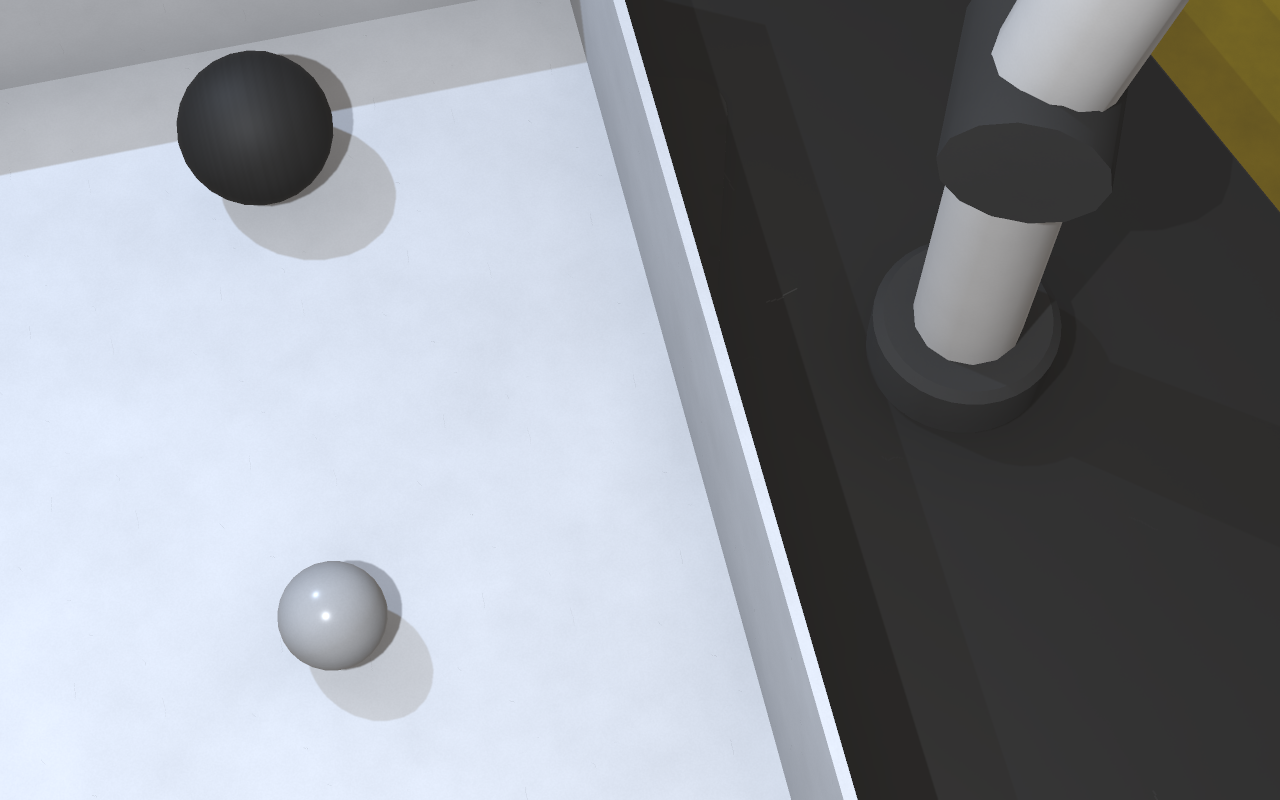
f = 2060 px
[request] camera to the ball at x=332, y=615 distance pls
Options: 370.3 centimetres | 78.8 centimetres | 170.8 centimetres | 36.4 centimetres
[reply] 78.8 centimetres
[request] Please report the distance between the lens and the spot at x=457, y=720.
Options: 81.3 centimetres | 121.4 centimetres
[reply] 81.3 centimetres
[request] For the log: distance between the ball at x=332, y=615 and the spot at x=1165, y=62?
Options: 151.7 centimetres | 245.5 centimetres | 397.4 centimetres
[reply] 151.7 centimetres
